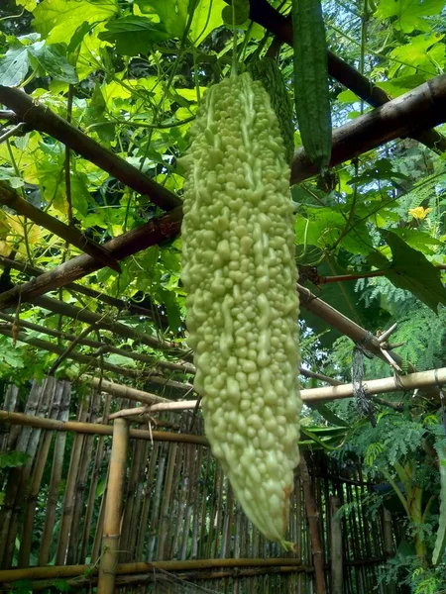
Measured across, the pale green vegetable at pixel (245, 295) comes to 7 cm.
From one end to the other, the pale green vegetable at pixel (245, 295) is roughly 29 cm.
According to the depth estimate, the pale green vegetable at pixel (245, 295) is 55 cm from the camera.
